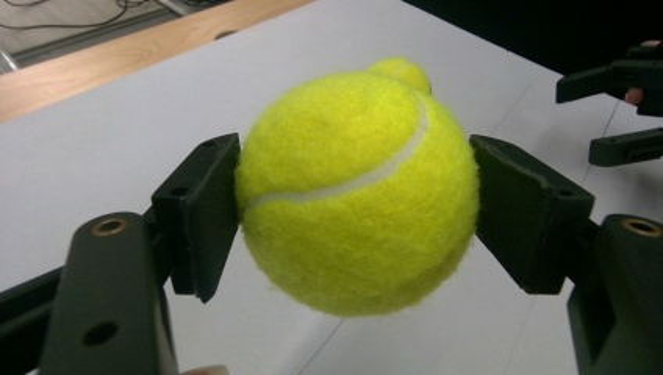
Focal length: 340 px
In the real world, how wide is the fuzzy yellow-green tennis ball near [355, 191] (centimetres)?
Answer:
6.4 centimetres
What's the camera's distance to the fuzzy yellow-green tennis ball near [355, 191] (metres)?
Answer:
0.076 metres
